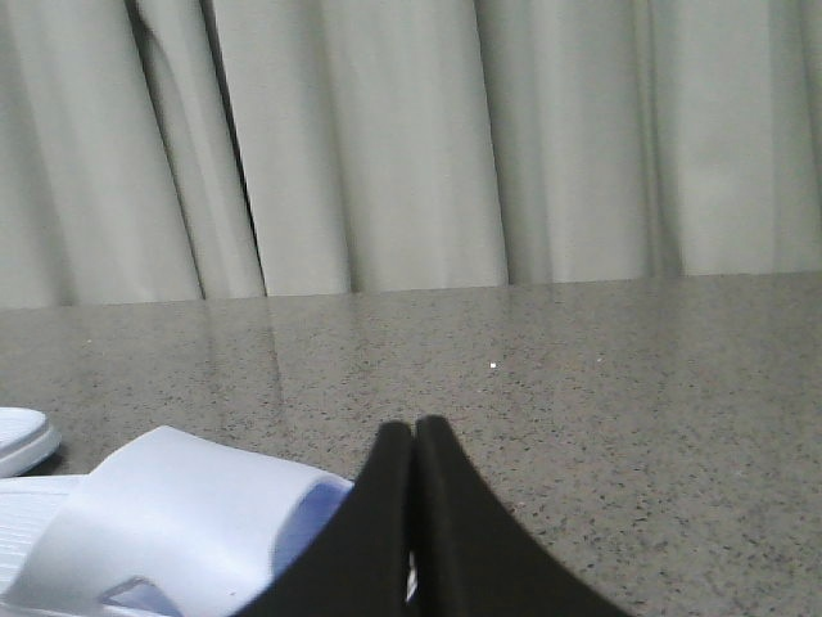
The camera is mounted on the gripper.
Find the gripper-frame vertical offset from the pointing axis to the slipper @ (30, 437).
Down by 12.9 cm.

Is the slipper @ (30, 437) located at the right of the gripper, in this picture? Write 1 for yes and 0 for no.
0

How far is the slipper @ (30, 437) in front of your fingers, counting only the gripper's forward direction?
Roughly 21.0 cm.

